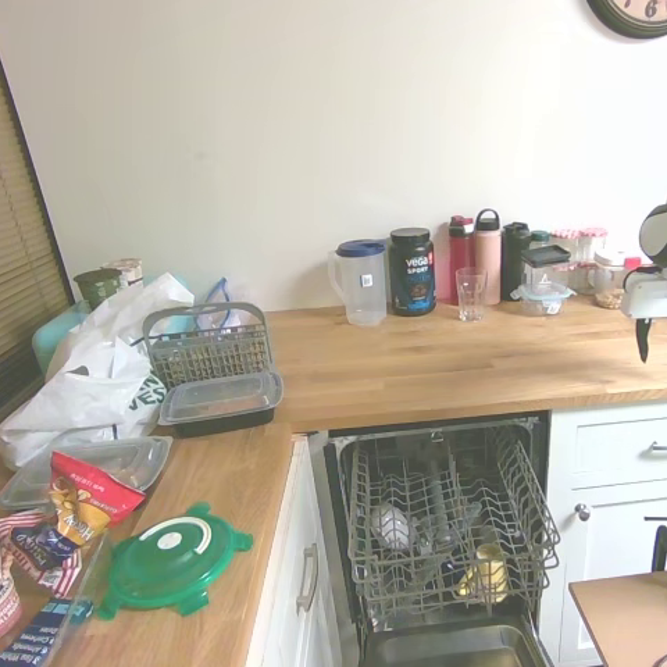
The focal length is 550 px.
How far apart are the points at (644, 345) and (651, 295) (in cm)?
10.4
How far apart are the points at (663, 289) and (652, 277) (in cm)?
3.1
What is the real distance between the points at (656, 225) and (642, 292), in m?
0.18
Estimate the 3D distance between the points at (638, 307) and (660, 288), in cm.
5.2
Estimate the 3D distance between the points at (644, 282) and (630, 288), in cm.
2.5
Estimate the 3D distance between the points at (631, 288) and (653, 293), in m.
0.04
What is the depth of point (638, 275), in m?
1.01
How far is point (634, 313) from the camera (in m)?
1.02
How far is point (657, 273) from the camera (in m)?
1.01
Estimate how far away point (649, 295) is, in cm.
101.4
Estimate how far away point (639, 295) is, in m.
1.01
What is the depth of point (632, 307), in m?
1.02
